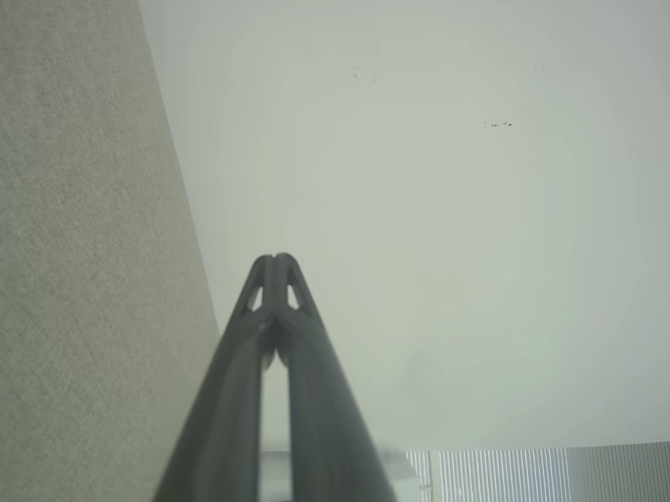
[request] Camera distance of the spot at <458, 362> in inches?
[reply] The spot at <458, 362> appears at a camera distance of 37.2 inches.
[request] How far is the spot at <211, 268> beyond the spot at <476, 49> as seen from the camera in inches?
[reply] The spot at <211, 268> is more remote from the camera than the spot at <476, 49> by 7.2 inches.
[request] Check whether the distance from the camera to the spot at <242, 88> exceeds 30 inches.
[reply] No.
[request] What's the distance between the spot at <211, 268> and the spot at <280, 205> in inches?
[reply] The Euclidean distance from the spot at <211, 268> to the spot at <280, 205> measures 8.7 inches.
